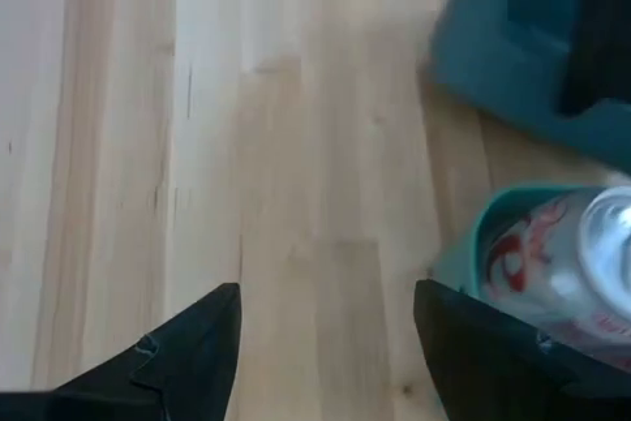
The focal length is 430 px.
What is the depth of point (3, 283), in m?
0.24
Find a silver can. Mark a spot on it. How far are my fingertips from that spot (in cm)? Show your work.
Where the fingertips would meet: pixel (341, 306), depth ≈ 10.9 cm
Silver can: pixel (597, 271), depth ≈ 15.2 cm
Forward = object depth − fingertip depth = 15.2 − 10.9 = 4.3 cm
Right of the fingertips ≈ 9.7 cm
Down from the fingertips ≈ -0.5 cm
Distance = √(forward² + right² + down²) = √(4.3² + 9.7² + (-0.5)²) = 10.6 cm
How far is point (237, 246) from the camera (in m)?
0.26
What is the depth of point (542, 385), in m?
0.06
